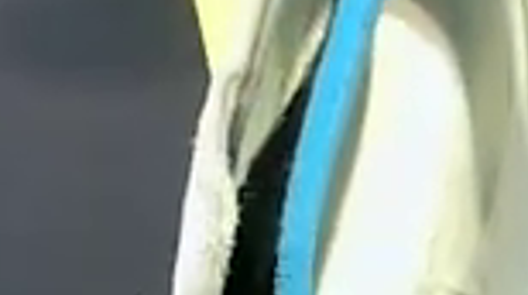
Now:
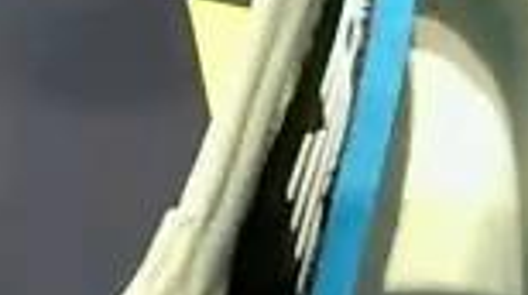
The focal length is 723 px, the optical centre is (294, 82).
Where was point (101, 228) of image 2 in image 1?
[80, 187]
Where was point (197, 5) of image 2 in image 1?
out of view
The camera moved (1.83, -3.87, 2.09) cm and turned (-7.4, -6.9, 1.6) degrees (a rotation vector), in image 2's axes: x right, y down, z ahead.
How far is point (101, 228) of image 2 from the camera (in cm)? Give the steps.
Match in image 1: (80, 187)
Lens distortion: too large to triangulate
Depth ≈ 21.1 cm
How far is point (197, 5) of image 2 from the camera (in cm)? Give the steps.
Match in image 1: out of view, so can't triangulate
Depth ≈ 17.1 cm
